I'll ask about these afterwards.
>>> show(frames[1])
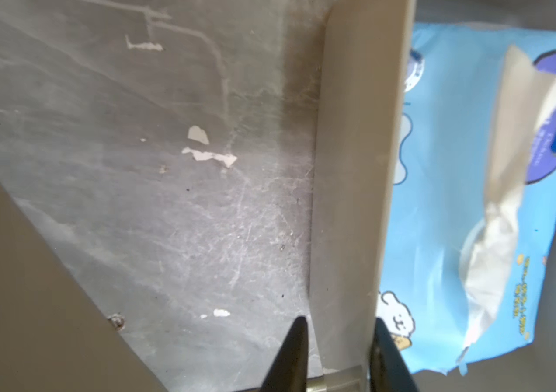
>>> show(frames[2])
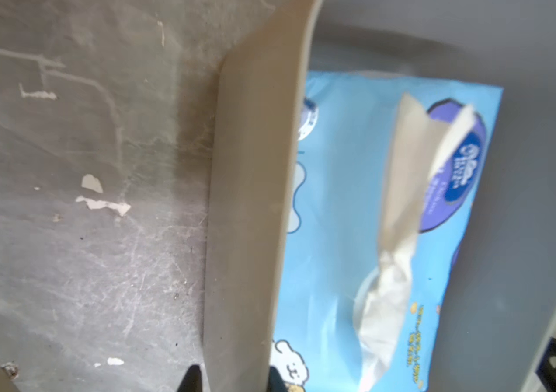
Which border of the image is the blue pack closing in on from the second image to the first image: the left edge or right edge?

Right edge

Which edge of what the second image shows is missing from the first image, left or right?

Right

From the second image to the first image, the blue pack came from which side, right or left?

Left

